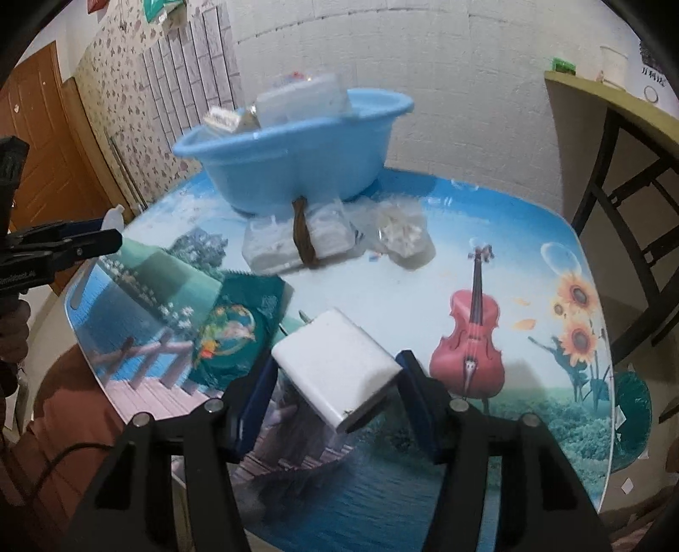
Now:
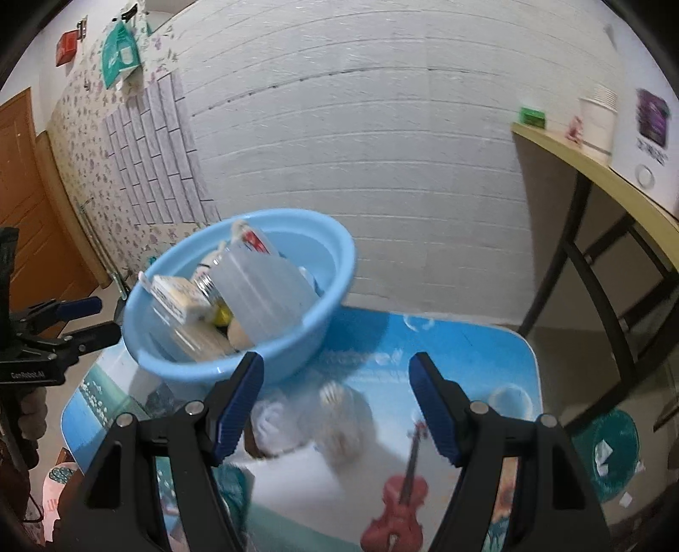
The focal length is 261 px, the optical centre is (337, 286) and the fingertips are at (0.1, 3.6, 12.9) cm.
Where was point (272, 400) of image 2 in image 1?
[326, 203]
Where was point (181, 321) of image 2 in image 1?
[231, 130]
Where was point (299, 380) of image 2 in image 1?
[352, 202]
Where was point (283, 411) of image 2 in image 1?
[338, 209]
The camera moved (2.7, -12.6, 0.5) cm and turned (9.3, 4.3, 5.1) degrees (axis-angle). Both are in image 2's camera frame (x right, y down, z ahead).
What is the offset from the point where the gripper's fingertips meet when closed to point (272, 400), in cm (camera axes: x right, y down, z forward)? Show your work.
Match in image 1: (326, 203)
Lens distortion: too large to triangulate
Estimated depth ~ 19.7 cm
Right of the camera ~ -5.4 cm
Down from the camera ~ 9.4 cm
From the fingertips = (right, down, depth) - fingertips = (-5.4, 9.4, 19.7) - (0.1, 3.6, 12.9) = (-5.5, 5.8, 6.8) cm
Between the fingers? no
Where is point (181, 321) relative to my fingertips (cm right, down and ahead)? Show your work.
Match in image 1: (231, 130)
Lens distortion: too large to triangulate
Estimated depth ~ 20.5 cm
Right of the camera ~ -14.1 cm
Down from the camera ~ 3.2 cm
From the fingertips = (right, down, depth) - fingertips = (-14.1, 3.2, 20.5) - (0.1, 3.6, 12.9) = (-14.2, -0.4, 7.6) cm
Between the fingers? no
